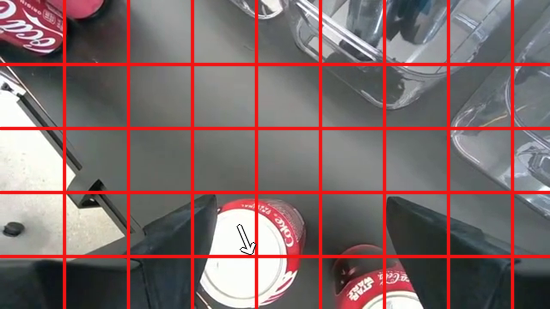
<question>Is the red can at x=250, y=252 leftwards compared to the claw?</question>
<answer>yep</answer>
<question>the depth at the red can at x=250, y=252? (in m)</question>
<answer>approximately 0.16 m</answer>
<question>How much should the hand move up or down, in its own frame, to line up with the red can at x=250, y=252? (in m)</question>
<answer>down by 0.05 m</answer>
